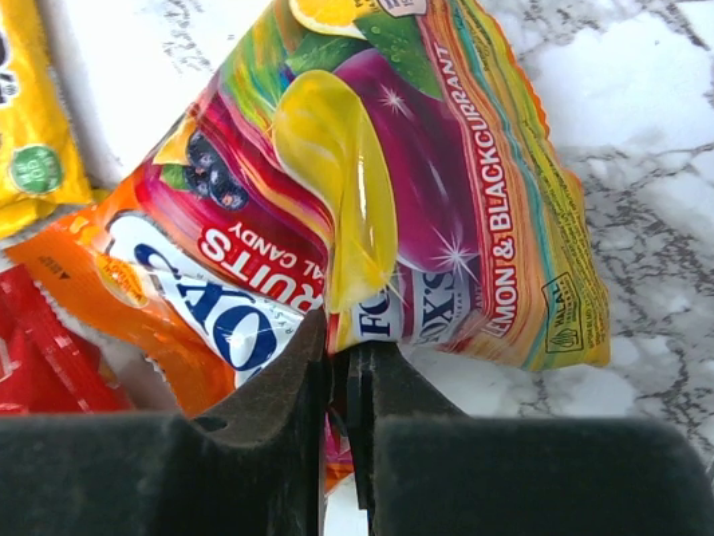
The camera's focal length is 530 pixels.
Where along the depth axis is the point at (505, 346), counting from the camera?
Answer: 0.127 m
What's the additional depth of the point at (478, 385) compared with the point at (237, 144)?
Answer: 0.051 m
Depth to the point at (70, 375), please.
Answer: 0.165 m
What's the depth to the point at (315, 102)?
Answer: 0.111 m
